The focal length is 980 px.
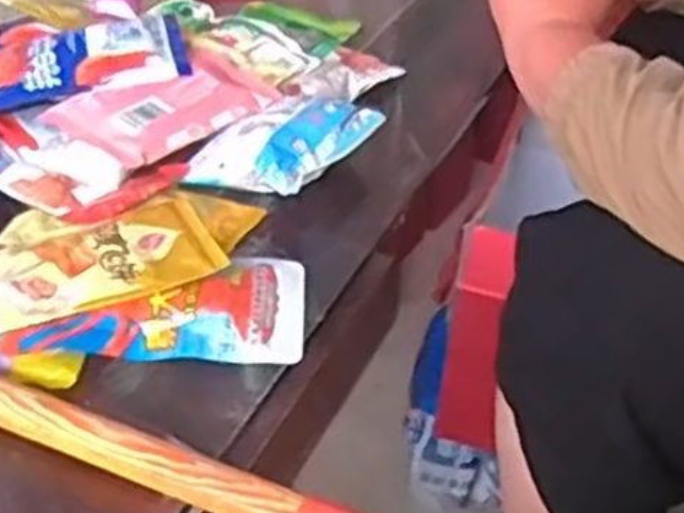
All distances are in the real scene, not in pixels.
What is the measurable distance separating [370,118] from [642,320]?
10.11 inches

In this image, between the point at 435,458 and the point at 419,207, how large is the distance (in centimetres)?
50.5

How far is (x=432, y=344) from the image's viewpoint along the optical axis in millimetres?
1045

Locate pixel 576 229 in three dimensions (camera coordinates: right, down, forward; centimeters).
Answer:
(15.0, -1.6, 62.4)

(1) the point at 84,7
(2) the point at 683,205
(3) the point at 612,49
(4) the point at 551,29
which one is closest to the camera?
(2) the point at 683,205

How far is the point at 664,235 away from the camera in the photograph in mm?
587

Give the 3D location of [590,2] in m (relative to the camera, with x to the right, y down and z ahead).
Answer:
(0.190, -0.192, 0.765)

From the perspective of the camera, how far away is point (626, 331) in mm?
609

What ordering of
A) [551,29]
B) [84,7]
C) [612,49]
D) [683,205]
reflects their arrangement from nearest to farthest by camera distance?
1. [683,205]
2. [612,49]
3. [551,29]
4. [84,7]

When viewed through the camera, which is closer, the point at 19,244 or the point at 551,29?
the point at 19,244

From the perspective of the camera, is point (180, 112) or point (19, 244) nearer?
point (19, 244)

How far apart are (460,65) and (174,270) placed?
0.843 meters

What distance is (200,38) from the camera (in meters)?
0.808

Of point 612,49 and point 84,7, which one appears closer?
point 612,49

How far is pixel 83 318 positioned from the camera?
1.861 ft

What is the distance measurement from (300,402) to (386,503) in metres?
0.145

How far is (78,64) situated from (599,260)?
0.404m

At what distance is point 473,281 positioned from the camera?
0.831 m

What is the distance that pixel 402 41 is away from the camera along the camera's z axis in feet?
4.359

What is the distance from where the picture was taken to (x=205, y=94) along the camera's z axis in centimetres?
71.4

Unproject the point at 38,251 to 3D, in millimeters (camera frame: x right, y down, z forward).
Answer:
(-185, -2, 605)

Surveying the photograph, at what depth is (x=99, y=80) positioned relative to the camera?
2.407 feet

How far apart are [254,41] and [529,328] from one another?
1.113 ft
